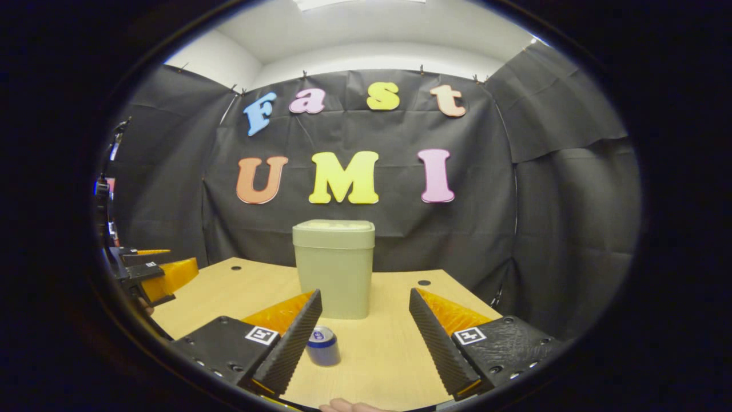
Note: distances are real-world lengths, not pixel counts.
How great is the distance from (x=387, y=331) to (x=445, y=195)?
27.60 inches

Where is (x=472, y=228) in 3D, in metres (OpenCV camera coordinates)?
(0.524, 0.089, 0.808)

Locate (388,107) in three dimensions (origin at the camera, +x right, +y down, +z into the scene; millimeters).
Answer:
(117, -677, 882)

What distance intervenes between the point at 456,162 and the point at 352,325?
2.912 ft

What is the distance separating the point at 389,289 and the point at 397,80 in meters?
1.314

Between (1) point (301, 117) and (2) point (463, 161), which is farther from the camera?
(1) point (301, 117)

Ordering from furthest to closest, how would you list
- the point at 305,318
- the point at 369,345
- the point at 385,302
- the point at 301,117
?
the point at 301,117 > the point at 385,302 > the point at 369,345 > the point at 305,318

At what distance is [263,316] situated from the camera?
81mm

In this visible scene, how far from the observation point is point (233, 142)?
850 millimetres

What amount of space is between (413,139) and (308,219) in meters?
0.719

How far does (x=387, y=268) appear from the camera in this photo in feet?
2.853

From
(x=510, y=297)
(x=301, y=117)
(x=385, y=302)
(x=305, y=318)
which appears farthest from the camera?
(x=301, y=117)

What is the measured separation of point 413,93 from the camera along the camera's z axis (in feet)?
2.803

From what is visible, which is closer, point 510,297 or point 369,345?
point 369,345

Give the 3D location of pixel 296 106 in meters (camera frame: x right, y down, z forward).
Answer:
(-0.448, -0.748, 0.896)

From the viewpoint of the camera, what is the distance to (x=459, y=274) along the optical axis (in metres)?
0.820

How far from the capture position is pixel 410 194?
2.815 ft

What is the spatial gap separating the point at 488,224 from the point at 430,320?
35.63 inches

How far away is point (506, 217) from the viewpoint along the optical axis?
2.464 feet

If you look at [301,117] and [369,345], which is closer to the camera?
[369,345]

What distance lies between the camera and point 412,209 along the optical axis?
2.794 feet

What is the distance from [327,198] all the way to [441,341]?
886 millimetres

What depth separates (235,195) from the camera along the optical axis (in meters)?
0.841
